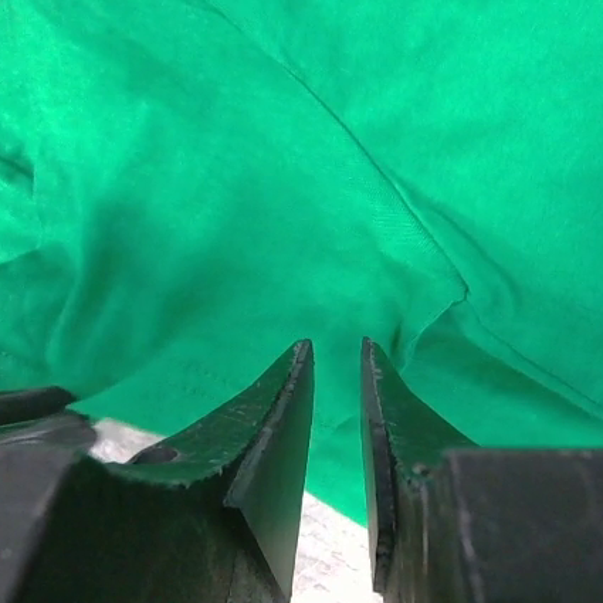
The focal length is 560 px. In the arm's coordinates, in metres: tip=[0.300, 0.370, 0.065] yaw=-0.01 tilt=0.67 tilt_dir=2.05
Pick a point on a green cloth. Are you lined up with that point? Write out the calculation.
Green cloth: at (528, 119)
Going straight down, the gripper lands at: (377, 314)
Offset right in the picture ≈ 0.041 m
Offset up in the picture ≈ 0.060 m
Picture right, in the arm's axes = (cos(yaw), sin(yaw)) = (cos(-0.01), sin(-0.01)) = (1.000, -0.010)
Picture up, in the arm's axes = (-sin(yaw), cos(yaw)) = (0.010, 1.000)
Move = offset right × picture right + offset up × picture up = 0.041 × (1.000, -0.010) + 0.060 × (0.010, 1.000) = (0.042, 0.060) m
New position = tip + move = (0.300, 0.370) + (0.042, 0.060) = (0.342, 0.430) m
Distance to move = √(0.042² + 0.060²) = 0.073 m
Lined up (within 0.02 m)? 0.073 ≥ 0.02, so no
